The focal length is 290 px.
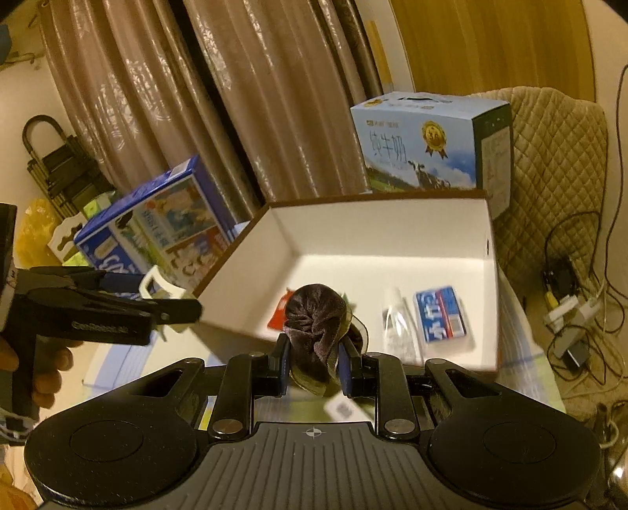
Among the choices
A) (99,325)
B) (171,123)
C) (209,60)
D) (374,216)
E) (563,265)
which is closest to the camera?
(99,325)

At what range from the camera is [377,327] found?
0.370 m

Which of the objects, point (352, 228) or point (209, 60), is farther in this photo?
point (209, 60)

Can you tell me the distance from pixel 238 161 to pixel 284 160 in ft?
0.841

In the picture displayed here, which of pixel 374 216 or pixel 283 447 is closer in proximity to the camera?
pixel 283 447

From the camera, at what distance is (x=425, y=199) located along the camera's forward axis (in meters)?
0.362

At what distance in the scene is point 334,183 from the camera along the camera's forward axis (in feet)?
5.188

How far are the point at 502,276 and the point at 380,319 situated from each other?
0.189 metres

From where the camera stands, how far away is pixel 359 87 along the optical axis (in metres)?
1.110

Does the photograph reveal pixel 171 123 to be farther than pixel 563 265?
Yes

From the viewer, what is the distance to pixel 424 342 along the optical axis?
303 mm

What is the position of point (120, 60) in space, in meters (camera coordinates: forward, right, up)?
(1.073, -1.106, 1.204)

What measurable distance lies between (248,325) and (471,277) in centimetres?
33.7

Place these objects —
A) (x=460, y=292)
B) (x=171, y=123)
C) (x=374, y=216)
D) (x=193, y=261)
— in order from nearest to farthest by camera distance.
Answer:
(x=460, y=292), (x=374, y=216), (x=193, y=261), (x=171, y=123)

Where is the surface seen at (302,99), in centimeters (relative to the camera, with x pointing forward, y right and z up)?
(127.1, -5.5, 84.0)

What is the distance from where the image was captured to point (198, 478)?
0.040 metres

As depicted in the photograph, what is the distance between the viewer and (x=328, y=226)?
1.520 feet

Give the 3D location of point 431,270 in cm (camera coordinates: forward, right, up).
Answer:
(41.0, 17.3, 0.1)

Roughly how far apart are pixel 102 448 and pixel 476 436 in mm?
79

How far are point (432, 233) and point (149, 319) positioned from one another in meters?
0.368

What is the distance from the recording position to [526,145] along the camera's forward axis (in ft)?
1.473

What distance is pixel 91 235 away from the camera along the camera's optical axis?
41.3 cm

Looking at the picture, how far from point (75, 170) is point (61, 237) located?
0.612 metres
